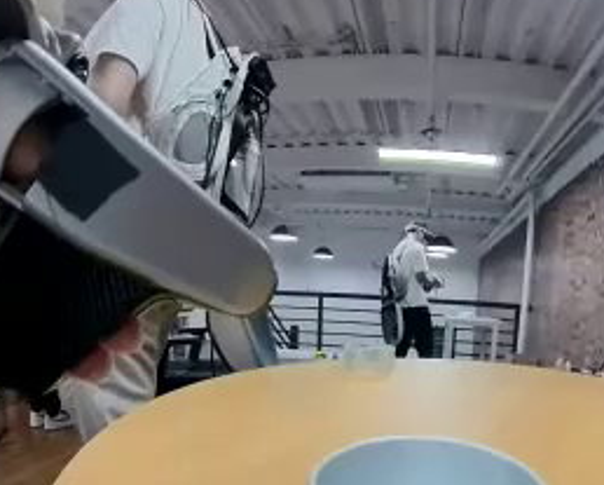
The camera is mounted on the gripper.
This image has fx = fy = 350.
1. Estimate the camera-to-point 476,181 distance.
From where the picture was taken, point 476,181 is about 5.00m away.
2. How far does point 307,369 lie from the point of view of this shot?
Point 307,369 sits 0.71m from the camera.
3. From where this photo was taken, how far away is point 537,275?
Point 537,275 is at a depth of 4.13m.
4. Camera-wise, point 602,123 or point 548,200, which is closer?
Looking at point 602,123 and point 548,200, the camera sits closer to point 602,123.
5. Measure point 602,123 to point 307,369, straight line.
distance from point 602,123 to point 307,369 is roughly 3.53m
